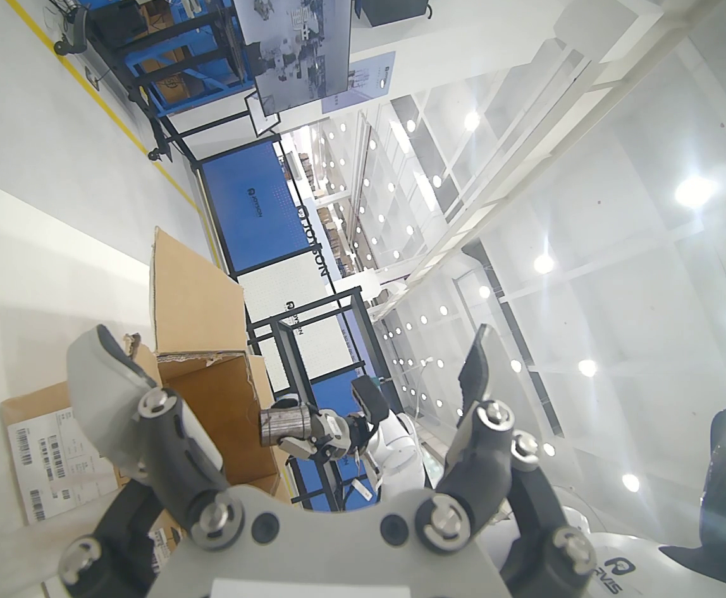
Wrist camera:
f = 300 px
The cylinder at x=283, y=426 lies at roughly 1.3 feet from the camera.
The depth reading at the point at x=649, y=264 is 13.0 feet.
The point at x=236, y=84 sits 9.6 feet from the camera.
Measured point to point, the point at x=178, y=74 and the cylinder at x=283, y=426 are 11.6 feet apart.
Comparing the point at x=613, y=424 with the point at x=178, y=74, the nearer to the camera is the point at x=178, y=74.
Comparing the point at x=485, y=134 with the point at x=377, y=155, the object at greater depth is the point at x=377, y=155.
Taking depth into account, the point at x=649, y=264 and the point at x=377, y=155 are 14.0 feet apart.
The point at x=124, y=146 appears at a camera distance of 6.5 feet.
